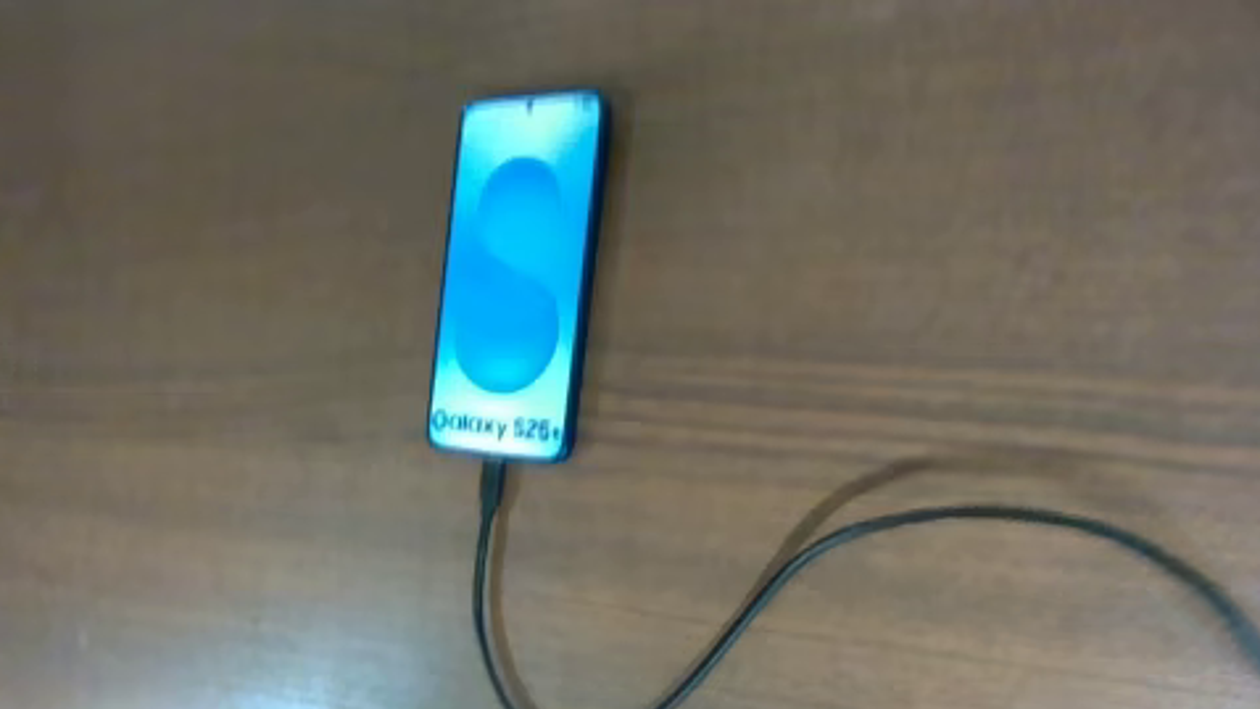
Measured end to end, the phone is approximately 0.16 meters.
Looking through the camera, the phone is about 0.37 meters away.
